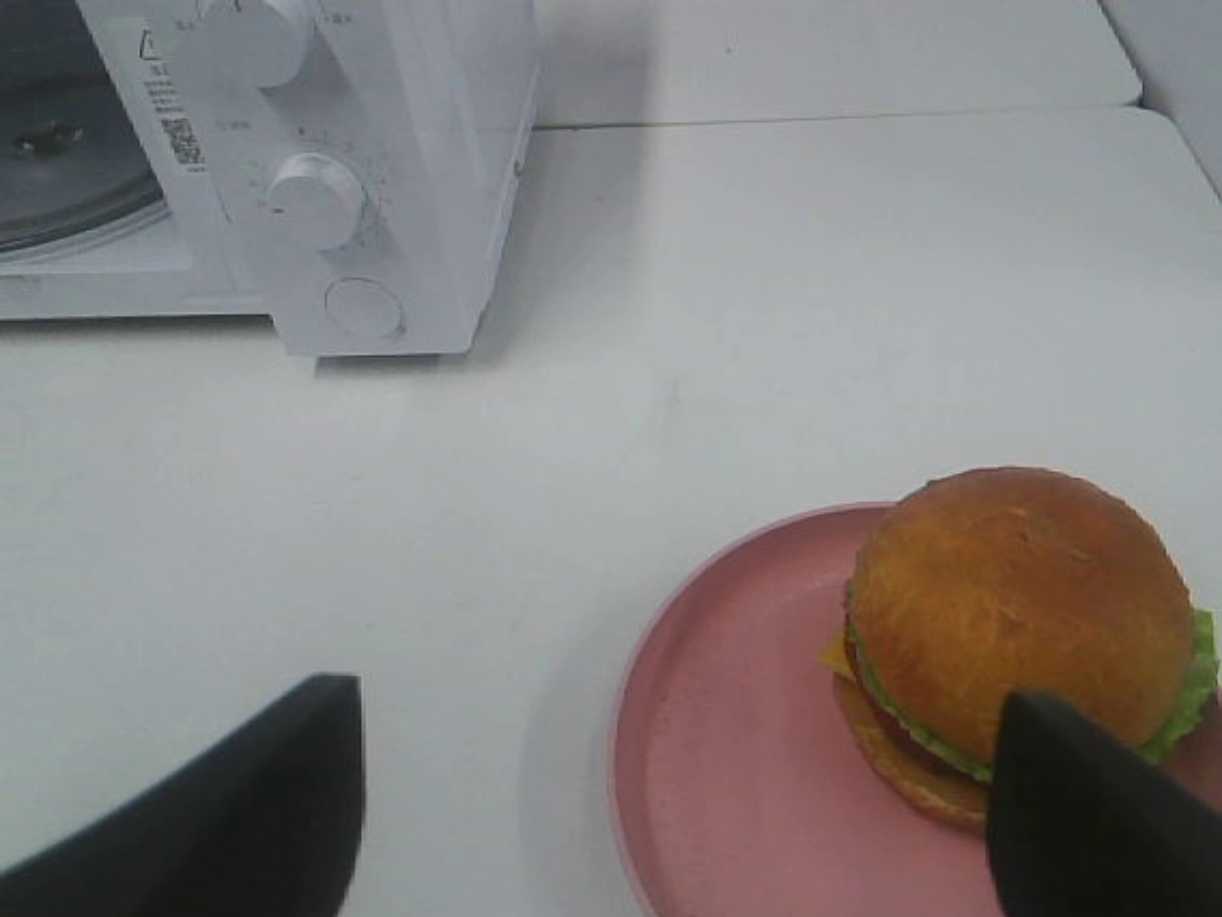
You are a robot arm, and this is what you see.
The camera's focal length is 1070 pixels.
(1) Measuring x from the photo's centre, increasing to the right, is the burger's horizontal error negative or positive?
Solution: positive
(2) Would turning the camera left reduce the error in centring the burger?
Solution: no
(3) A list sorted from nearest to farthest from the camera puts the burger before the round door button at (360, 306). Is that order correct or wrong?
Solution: correct
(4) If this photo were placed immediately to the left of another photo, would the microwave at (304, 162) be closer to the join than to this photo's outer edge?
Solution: no
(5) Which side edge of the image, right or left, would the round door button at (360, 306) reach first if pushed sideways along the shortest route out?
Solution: left
